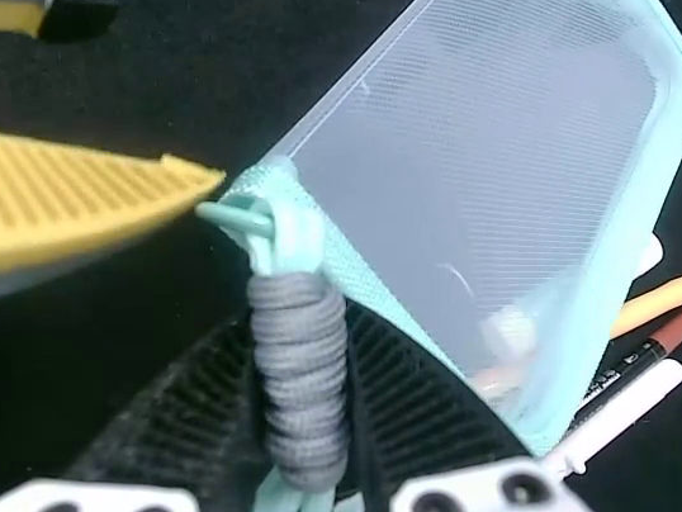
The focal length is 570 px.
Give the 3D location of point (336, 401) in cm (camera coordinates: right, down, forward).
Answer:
(-0.1, 2.6, 10.6)

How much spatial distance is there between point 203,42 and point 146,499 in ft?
0.625

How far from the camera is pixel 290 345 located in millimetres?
104

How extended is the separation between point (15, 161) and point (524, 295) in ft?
0.647

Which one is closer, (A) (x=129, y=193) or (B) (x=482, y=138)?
(A) (x=129, y=193)

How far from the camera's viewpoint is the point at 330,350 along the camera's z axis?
10.4 cm

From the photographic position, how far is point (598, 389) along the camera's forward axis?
0.803ft

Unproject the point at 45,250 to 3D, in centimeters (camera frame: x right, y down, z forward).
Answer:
(-4.7, -0.1, 9.2)

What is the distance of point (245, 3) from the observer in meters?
0.228

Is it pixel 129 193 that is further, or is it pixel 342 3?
pixel 342 3

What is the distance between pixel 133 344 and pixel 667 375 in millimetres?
218

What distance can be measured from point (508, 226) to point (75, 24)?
0.584 ft

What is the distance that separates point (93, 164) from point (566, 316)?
0.197 metres

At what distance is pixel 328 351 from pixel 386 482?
0.091ft

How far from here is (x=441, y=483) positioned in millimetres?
79

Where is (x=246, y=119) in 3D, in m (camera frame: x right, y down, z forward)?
(-0.037, -0.054, 0.226)

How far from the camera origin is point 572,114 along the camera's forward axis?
0.833ft

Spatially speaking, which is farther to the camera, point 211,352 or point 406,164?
point 406,164

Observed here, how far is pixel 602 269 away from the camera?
24.5 centimetres

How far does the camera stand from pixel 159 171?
0.386ft

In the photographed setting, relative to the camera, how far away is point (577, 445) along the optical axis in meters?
0.240
